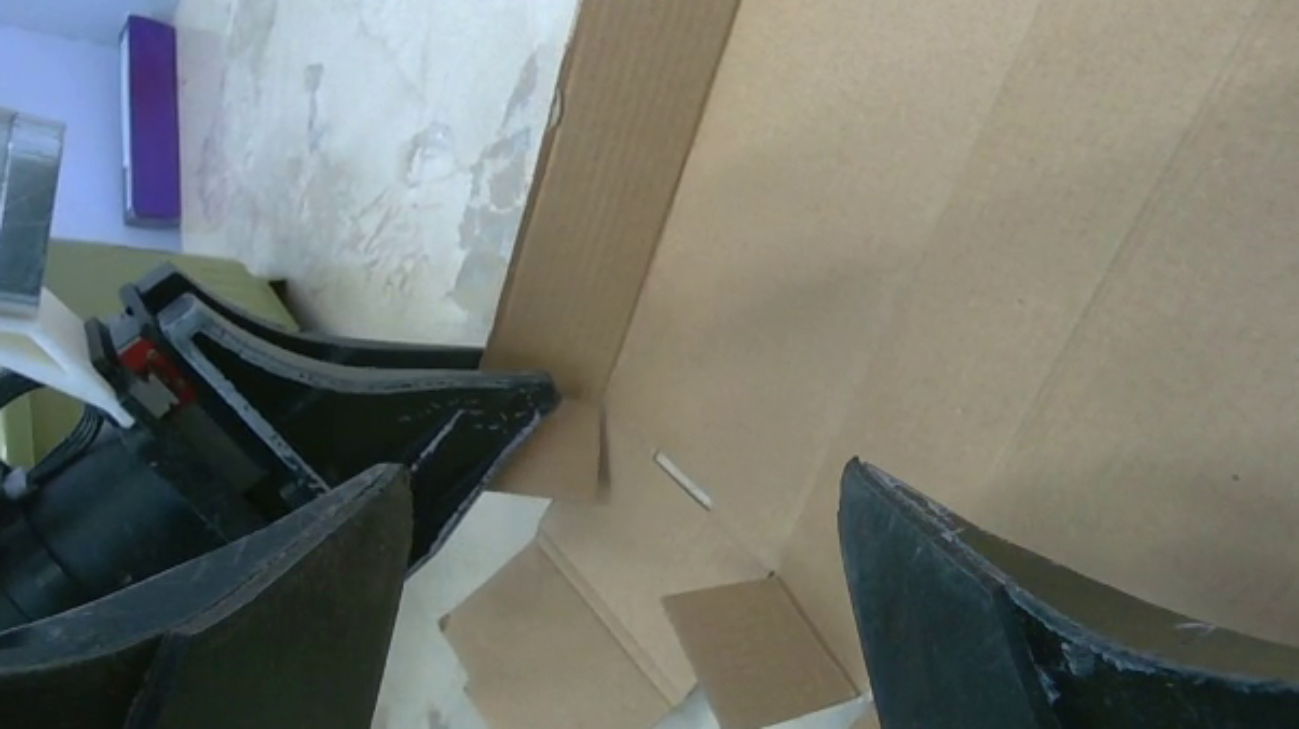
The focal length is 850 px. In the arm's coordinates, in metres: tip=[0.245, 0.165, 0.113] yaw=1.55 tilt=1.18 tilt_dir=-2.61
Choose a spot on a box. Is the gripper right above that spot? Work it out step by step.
Box: at (920, 167)
Going straight down, the gripper lands at: (934, 457)
Gap right in the image ≈ -0.001 m
Gap up in the image ≈ 0.072 m
Image right, in the arm's axes = (cos(yaw), sin(yaw)) = (cos(1.55), sin(1.55)) = (0.021, 1.000)
Image up, in the arm's axes = (-sin(yaw), cos(yaw)) = (-1.000, 0.021)
Move = gap right * image right + gap up * image up = -0.001 * (0.021, 1.000) + 0.072 * (-1.000, 0.021) = (-0.072, 0.001) m
Target = tip + move = (0.245, 0.165) + (-0.072, 0.001) = (0.173, 0.166) m
Distance to move = sqrt((-0.072)^2 + 0.001^2) = 0.072 m
Lined up (within 0.02 m)? 0.072 >= 0.02, so no
